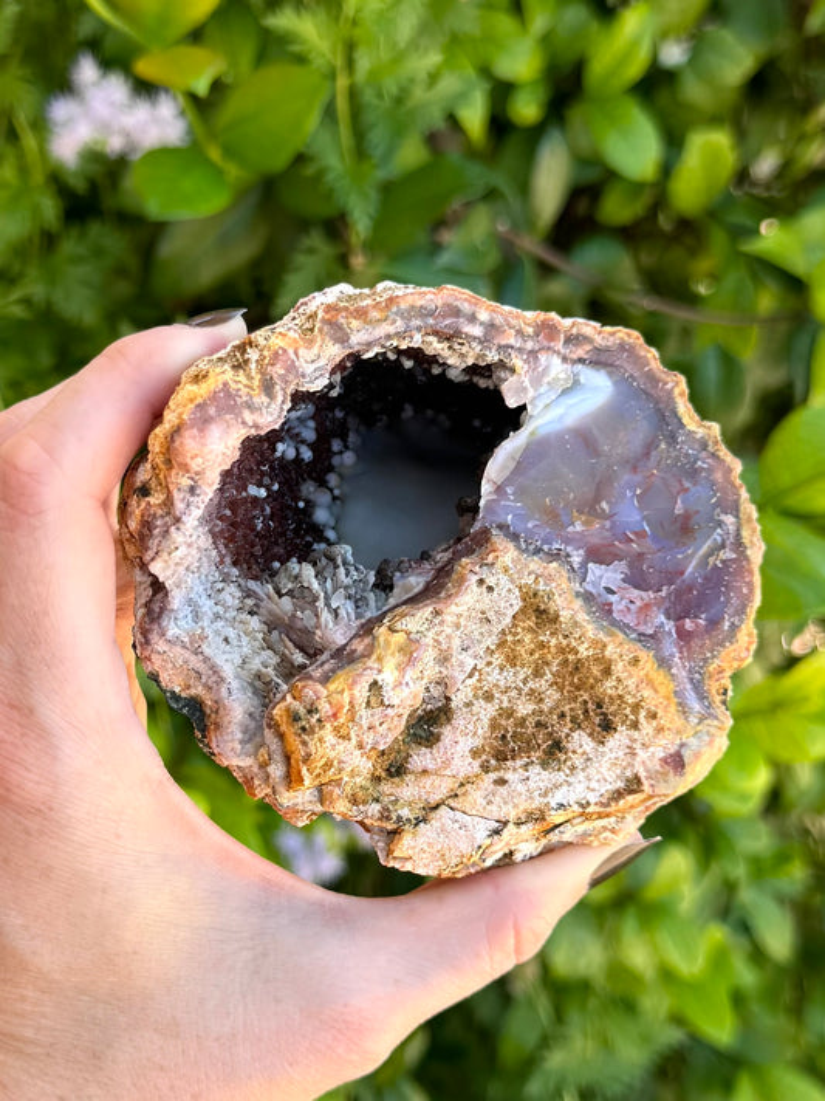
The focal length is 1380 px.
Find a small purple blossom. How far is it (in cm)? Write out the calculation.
Location: (110, 116)
Endpoints: (47, 110), (186, 126)
Size in pixels = sqrt((186 - 47)^2 + (126 - 110)^2) = 140 px
Actual size: about 4.3 cm
Depth = focal length * actual size / size in pixels = 1380 * 4.3 / 140 = 42.4 cm
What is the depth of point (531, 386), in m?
0.32
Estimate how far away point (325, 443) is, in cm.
36.8
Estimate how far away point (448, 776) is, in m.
0.33
